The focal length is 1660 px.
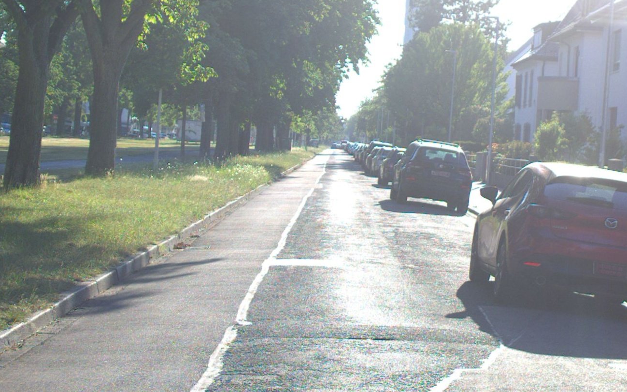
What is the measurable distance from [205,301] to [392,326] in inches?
103

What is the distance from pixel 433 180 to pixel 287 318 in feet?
89.5

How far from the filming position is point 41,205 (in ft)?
85.8

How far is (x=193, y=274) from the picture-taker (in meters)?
19.1

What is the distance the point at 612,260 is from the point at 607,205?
545mm

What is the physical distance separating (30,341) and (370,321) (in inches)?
118

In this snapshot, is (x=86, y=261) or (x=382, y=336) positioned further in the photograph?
(x=86, y=261)

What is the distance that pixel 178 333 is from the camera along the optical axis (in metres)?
13.0

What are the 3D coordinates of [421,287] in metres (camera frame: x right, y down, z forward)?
(1.16, 0.97, 17.73)

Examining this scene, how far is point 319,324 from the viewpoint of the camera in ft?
45.3

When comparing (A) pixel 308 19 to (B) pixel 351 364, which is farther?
(A) pixel 308 19

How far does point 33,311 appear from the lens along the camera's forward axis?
43.9ft

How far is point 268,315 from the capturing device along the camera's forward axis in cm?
1449

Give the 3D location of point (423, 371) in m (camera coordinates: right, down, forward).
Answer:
(0.74, 1.17, 11.12)

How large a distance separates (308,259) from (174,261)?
1.72 m

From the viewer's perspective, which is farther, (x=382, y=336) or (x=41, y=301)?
(x=41, y=301)

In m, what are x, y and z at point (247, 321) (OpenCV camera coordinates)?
(-0.56, 1.05, 14.01)

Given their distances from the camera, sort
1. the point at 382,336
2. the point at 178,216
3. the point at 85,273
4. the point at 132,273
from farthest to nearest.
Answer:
the point at 178,216 → the point at 132,273 → the point at 85,273 → the point at 382,336

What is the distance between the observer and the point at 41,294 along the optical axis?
14673 mm

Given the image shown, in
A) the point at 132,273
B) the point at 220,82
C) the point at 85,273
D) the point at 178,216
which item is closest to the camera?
the point at 85,273

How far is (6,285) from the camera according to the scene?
14627mm

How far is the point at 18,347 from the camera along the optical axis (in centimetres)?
1216

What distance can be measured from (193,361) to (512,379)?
2213 millimetres
